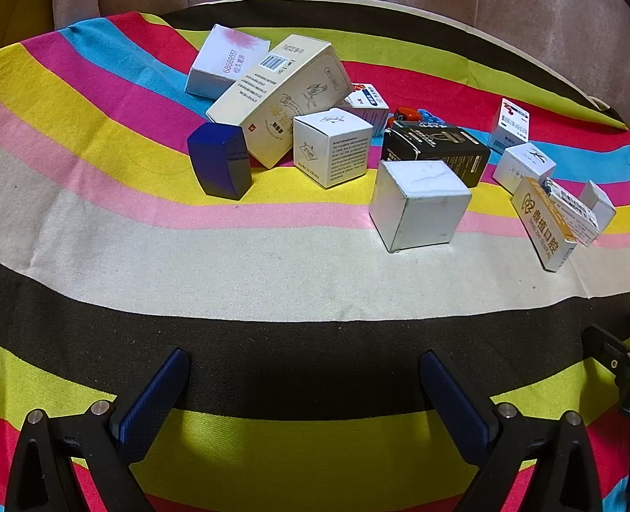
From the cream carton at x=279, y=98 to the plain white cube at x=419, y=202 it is 0.11 meters.
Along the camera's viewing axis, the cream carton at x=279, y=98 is 0.16 meters out.
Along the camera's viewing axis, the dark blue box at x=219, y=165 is 0.15 meters out.
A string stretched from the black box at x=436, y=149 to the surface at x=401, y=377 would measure 0.14 meters.
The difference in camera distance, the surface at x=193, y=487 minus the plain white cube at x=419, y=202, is -0.05 meters.
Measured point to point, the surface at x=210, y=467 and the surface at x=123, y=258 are 0.12 meters apart.
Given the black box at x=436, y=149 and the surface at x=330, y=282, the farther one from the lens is the black box at x=436, y=149.
